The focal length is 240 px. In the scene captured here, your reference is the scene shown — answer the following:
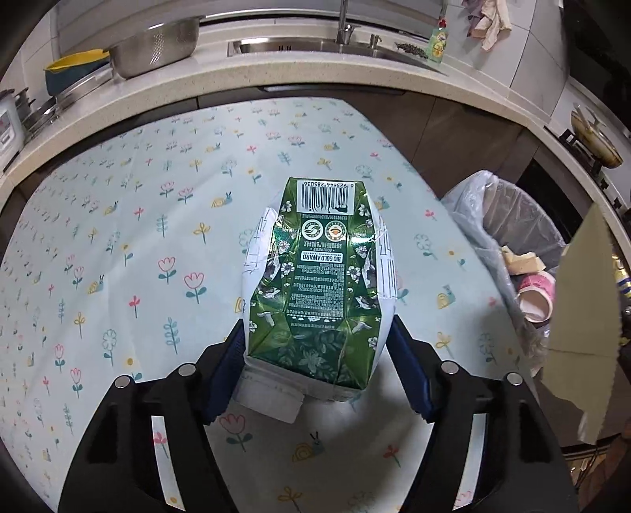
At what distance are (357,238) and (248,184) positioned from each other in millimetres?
144

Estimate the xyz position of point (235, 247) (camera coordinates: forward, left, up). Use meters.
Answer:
(0.171, 0.059, 0.007)

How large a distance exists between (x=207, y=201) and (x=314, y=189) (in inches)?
5.08

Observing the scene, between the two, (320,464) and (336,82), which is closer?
(320,464)

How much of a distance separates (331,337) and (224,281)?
0.098m

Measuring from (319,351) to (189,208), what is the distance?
0.565 ft

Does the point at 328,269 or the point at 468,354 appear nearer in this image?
the point at 328,269

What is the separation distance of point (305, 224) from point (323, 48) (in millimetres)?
886

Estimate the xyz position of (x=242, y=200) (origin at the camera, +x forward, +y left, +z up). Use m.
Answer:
(0.197, 0.064, 0.048)

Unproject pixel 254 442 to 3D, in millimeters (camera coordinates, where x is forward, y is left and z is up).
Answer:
(102, 34, -102)

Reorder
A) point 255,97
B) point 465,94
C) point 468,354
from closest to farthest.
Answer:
point 468,354 < point 255,97 < point 465,94

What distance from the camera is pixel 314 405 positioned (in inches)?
4.62

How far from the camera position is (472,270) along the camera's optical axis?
0.174 meters

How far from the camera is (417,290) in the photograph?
0.162 m

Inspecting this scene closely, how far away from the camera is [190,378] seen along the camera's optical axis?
6.5cm

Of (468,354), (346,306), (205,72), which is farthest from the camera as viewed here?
(205,72)

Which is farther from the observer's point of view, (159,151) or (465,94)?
(465,94)

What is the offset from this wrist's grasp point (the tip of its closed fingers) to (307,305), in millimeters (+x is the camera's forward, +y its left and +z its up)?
(-40, 3, 16)

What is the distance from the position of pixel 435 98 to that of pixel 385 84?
6.18 inches

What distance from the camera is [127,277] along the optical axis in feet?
0.484

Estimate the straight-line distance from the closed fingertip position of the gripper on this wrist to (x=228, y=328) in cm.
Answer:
5.5

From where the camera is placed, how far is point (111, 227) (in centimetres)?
17.3

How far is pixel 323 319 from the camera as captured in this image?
0.288ft

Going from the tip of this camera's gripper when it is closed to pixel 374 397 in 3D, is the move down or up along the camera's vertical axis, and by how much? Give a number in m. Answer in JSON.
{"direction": "down", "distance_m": 0.047}

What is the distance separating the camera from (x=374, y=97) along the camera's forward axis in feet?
1.330

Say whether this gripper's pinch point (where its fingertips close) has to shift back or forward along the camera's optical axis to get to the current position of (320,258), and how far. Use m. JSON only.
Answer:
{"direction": "back", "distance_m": 0.031}

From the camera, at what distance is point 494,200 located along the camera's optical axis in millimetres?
284
